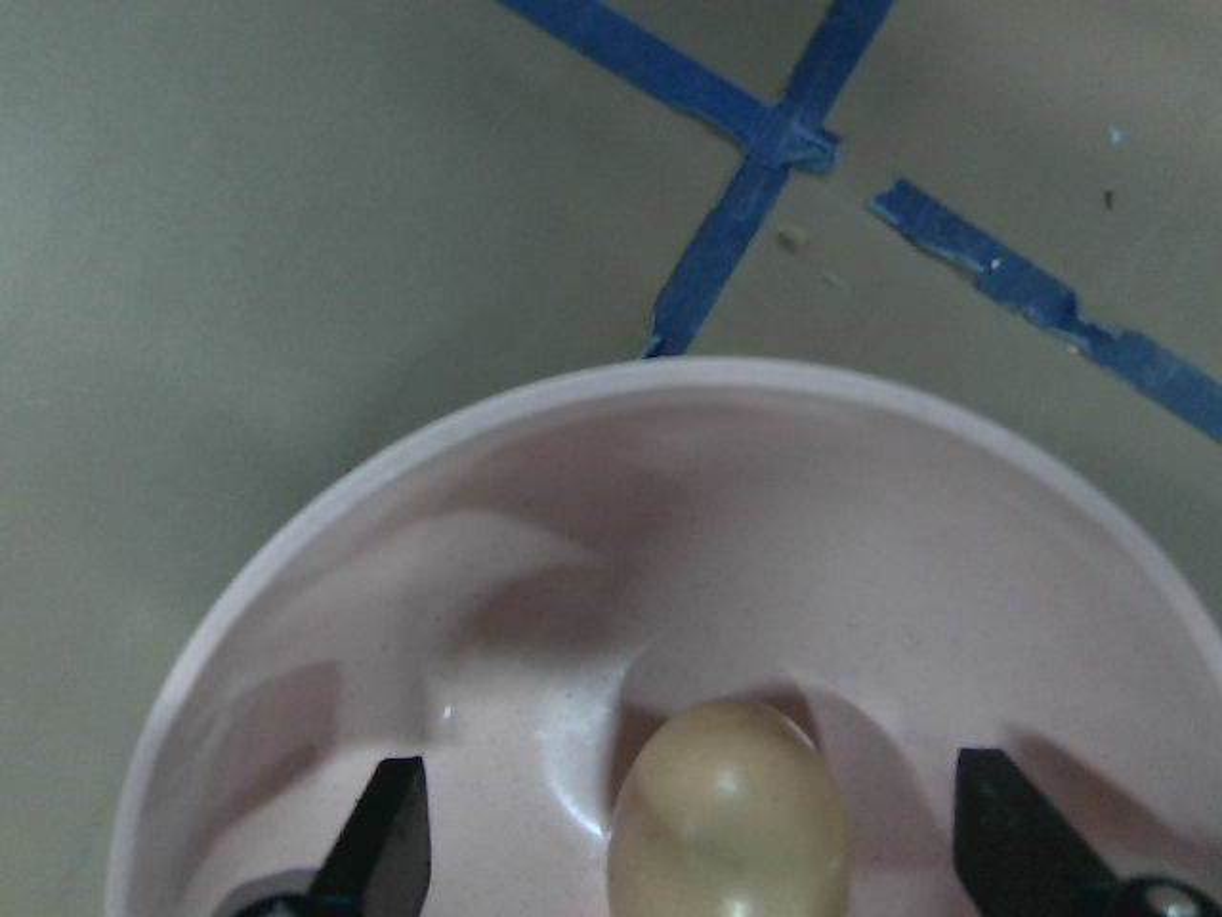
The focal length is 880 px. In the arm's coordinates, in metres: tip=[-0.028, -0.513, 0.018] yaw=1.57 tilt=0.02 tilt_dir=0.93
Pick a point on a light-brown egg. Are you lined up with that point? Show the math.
Light-brown egg: at (726, 812)
Spot straight below the gripper: (684, 778)
Error right in the image ≈ 0.006 m
Error up in the image ≈ 0.001 m
Image right, in the arm's axes = (cos(yaw), sin(yaw)) = (cos(1.57), sin(1.57)) = (0.001, 1.000)
Image up, in the arm's axes = (-sin(yaw), cos(yaw)) = (-1.000, 0.001)
Move = error right × image right + error up × image up = 0.006 × (0.001, 1.000) + 0.001 × (-1.000, 0.001) = (-0.001, 0.006) m
New position = tip + move = (-0.028, -0.513) + (-0.001, 0.006) = (-0.029, -0.507) m
Length of the move = √((-0.001)² + 0.006²) = 0.006 m
Lined up (within 0.02 m)? 0.006 < 0.02, so yes
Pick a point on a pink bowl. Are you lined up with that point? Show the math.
Pink bowl: at (575, 497)
Spot straight below the gripper: (684, 778)
Error right in the image ≈ -0.018 m
Error up in the image ≈ 0.053 m
Image right, in the arm's axes = (cos(yaw), sin(yaw)) = (cos(1.57), sin(1.57)) = (0.001, 1.000)
Image up, in the arm's axes = (-sin(yaw), cos(yaw)) = (-1.000, 0.001)
Move = error right × image right + error up × image up = -0.018 × (0.001, 1.000) + 0.053 × (-1.000, 0.001) = (-0.053, -0.018) m
New position = tip + move = (-0.028, -0.513) + (-0.053, -0.018) = (-0.081, -0.531) m
Length of the move = √((-0.053)² + (-0.018)²) = 0.056 m
Lined up (within 0.02 m)? 0.056 ≥ 0.02, so no
